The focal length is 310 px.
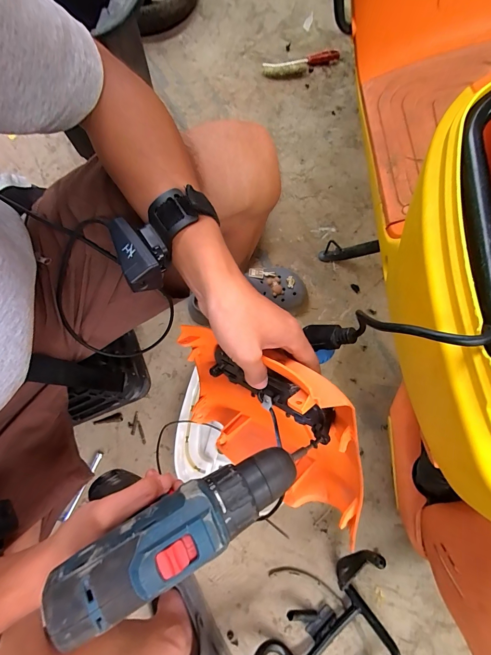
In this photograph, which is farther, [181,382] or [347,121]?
[347,121]

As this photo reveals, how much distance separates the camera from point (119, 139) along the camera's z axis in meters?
0.272

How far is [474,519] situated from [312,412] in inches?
9.67

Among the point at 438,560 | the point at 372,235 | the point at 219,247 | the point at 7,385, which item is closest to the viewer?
the point at 219,247

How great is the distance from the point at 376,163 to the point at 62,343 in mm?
589

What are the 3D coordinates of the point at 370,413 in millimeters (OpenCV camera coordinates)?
(276, 190, 684)

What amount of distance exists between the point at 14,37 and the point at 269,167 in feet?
0.715

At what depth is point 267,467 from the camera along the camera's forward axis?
24.6 centimetres

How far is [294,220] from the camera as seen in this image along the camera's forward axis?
0.777m

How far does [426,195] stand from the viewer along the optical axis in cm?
32.6

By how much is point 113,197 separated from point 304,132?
661mm

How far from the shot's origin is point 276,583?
60.4 centimetres

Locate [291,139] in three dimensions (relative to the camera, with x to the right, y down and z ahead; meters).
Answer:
(0.121, -0.488, 0.806)

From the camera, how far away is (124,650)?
402 mm

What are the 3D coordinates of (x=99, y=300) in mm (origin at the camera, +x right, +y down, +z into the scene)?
(-196, -36, 416)

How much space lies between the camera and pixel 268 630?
58.6 cm

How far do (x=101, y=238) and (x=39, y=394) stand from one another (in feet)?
0.676

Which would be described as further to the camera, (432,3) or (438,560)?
(432,3)

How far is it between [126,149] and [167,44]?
86.1 centimetres

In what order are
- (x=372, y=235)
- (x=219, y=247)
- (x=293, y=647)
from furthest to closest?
1. (x=372, y=235)
2. (x=293, y=647)
3. (x=219, y=247)

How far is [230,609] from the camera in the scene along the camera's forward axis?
598 millimetres

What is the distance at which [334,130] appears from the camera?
0.797 m

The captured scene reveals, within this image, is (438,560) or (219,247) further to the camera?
(438,560)
